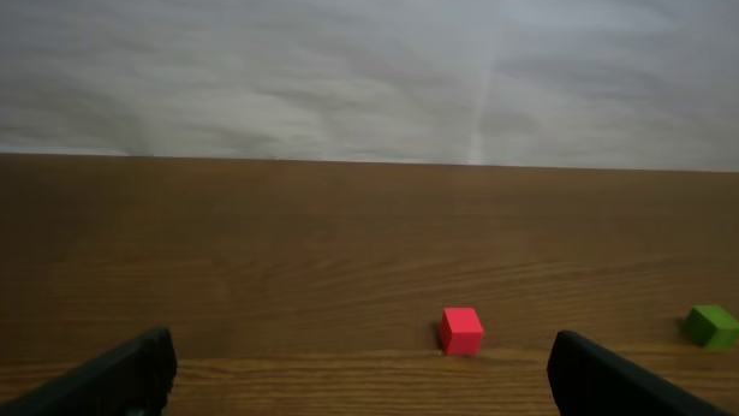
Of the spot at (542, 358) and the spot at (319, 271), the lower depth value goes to the spot at (542, 358).
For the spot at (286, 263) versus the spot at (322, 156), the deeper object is the spot at (322, 156).
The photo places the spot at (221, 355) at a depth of 299 millimeters.
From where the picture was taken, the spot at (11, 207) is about 453 millimeters away.
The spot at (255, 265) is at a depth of 399 millimeters.
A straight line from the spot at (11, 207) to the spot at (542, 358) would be 603 millimeters long.
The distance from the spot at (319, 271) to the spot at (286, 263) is 36 millimeters.
